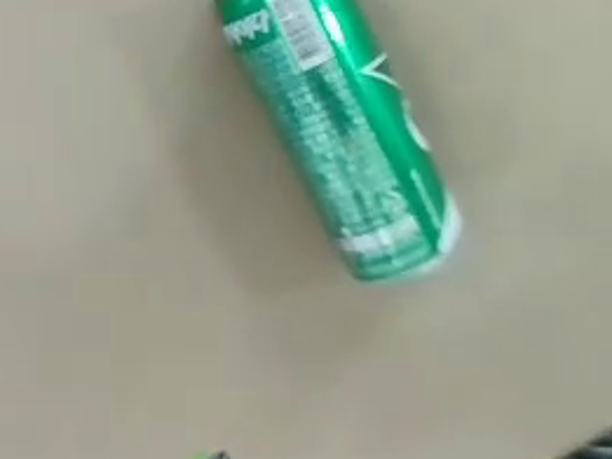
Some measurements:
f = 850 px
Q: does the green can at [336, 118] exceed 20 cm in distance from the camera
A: Yes.
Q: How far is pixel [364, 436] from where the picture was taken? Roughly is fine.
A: 39 cm.
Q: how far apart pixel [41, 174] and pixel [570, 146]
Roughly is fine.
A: 24 cm.
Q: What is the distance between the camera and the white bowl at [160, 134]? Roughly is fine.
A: I'd need a view that shows the white bowl, and this one doesn't.
